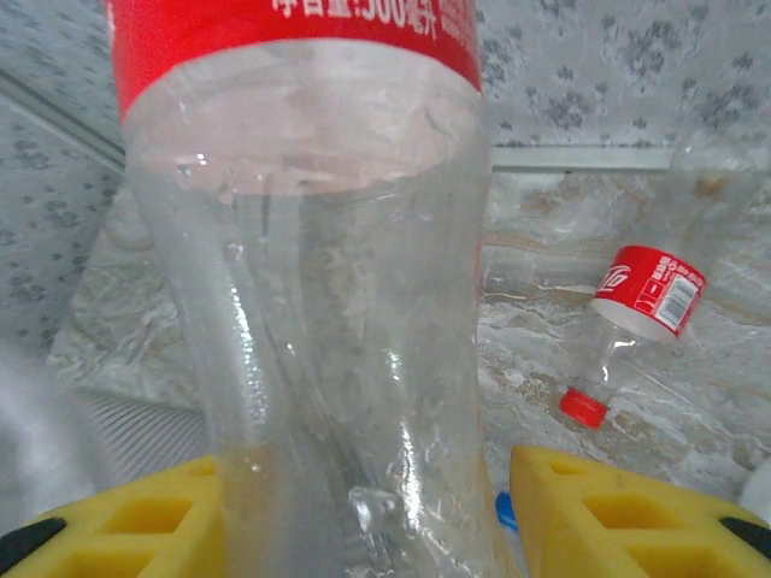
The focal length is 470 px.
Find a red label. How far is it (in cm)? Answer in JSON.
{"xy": [646, 279], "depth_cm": 31.7}
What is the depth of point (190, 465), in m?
0.08
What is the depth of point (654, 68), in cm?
34.4
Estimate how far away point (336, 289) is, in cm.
7.3
